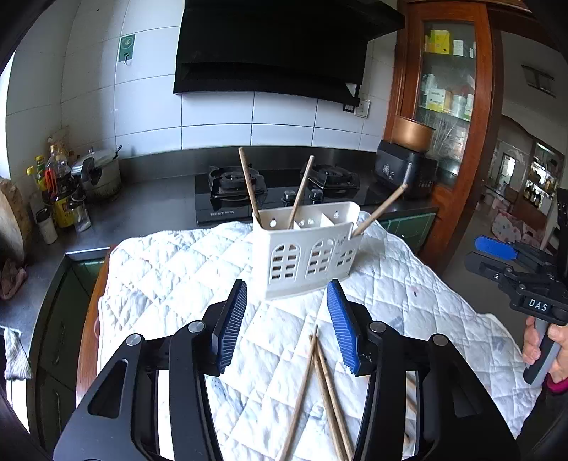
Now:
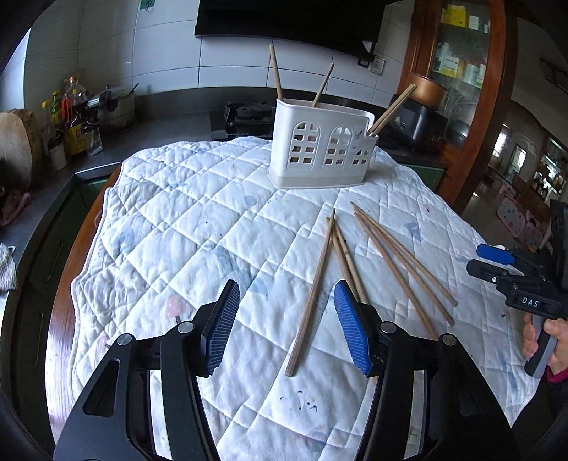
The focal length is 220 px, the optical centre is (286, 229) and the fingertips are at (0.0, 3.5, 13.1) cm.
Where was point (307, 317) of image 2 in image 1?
[289, 435]
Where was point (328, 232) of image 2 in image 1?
[310, 352]
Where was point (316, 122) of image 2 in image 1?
[295, 243]
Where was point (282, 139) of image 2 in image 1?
[260, 261]
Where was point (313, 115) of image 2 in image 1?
[291, 237]
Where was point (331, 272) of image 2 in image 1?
[311, 394]
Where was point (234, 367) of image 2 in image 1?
out of view
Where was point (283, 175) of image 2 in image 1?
[266, 290]
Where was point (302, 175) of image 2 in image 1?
[286, 287]
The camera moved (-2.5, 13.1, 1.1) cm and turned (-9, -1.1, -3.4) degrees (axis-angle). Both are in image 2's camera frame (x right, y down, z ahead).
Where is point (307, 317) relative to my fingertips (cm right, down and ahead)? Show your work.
Same point in image 1: (289, 435)
Lens distortion: too large to triangulate
Depth by eye ≈ 19.3 cm
Right of the camera ≈ 1.9 cm
Down from the camera ≈ 8.2 cm
From the fingertips = (right, down, depth) - fingertips = (1.9, 8.2, 19.3) - (0.0, 3.5, 13.1) = (1.9, 4.7, 6.2) cm
Between the fingers? no
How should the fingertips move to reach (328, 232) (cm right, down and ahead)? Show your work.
Same point in image 1: (310, 352)
Lens distortion: too large to triangulate
Depth by eye ≈ 28.3 cm
Right of the camera = (x - centre x) × depth / focal length = (328 - 286) × 28.3 / 220 = 5.4 cm
Down from the camera = (y - centre y) × depth / focal length = (232 - 229) × 28.3 / 220 = 0.4 cm
From the fingertips = (right, down, depth) - fingertips = (5.4, 0.4, 28.3) - (0.0, 3.5, 13.1) = (5.4, -3.1, 15.2) cm
Between the fingers? no
